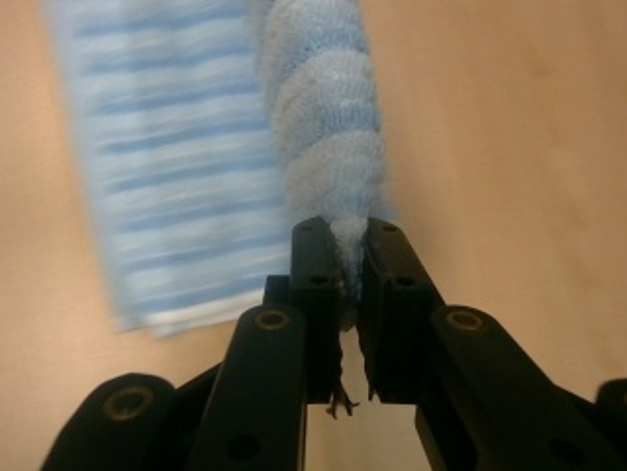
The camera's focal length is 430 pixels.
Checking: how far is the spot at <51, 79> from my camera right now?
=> 0.190 m
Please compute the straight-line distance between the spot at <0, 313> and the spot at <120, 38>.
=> 0.136 m
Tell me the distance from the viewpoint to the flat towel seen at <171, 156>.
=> 0.201 m
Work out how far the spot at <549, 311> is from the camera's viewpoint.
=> 0.244 m
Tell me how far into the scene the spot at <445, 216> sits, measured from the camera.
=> 0.232 m
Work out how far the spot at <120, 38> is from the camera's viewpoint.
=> 0.198 m
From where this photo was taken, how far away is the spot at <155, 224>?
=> 0.198 m
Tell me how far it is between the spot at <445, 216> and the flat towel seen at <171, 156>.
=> 0.145 m
